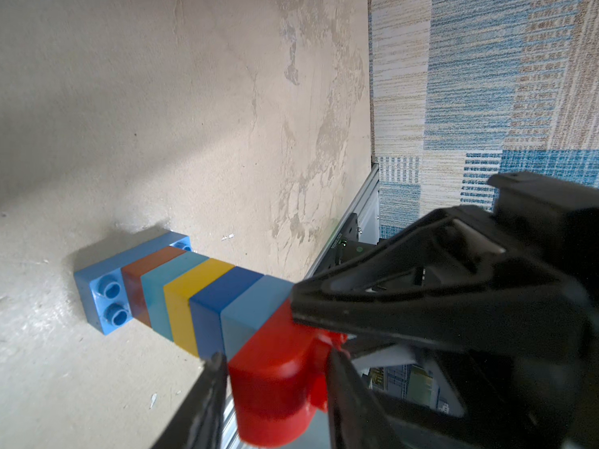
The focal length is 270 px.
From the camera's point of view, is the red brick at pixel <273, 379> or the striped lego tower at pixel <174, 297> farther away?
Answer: That's the striped lego tower.
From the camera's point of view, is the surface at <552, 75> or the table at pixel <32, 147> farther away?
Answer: That's the surface at <552, 75>.
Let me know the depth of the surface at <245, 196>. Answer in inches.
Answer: Estimated at 9.6 in.
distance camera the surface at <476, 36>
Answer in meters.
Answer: 0.499 m.
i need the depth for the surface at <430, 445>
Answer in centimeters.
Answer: About 10.2 cm.
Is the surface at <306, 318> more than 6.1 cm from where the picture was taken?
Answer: yep
